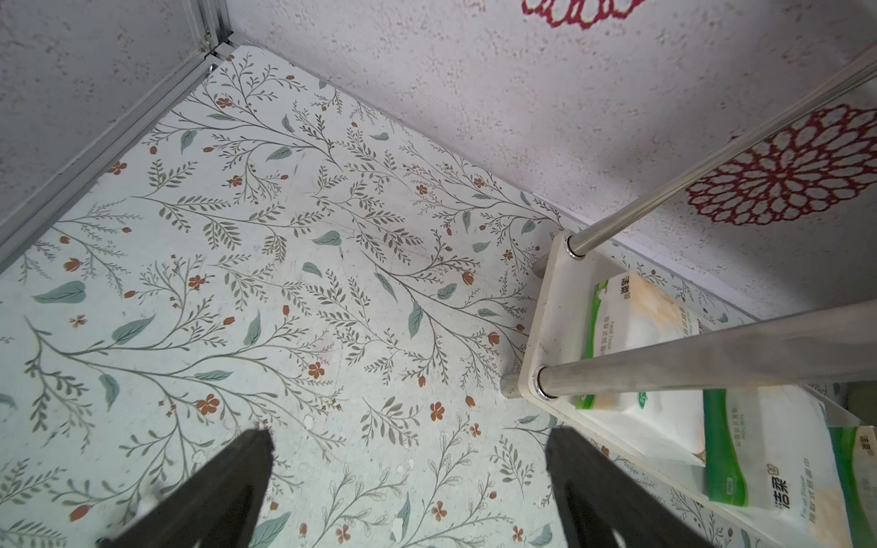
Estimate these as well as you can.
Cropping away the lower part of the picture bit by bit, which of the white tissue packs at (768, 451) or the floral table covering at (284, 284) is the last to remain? the floral table covering
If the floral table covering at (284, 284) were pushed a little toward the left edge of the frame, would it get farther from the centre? yes
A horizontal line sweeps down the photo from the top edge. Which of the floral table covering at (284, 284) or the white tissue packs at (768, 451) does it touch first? the floral table covering
